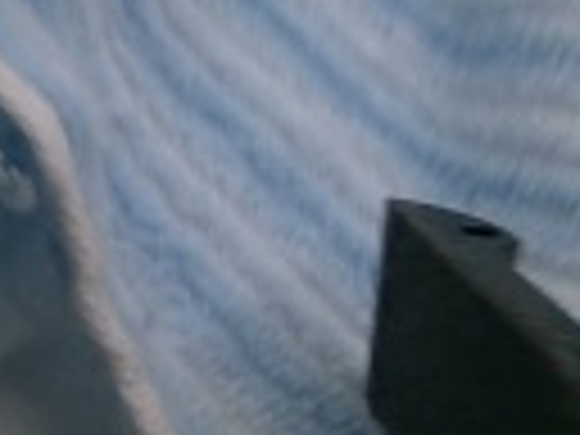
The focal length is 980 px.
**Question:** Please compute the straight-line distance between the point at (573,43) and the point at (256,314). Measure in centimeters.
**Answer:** about 5.1 cm

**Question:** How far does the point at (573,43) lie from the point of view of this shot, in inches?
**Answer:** about 4.9 in

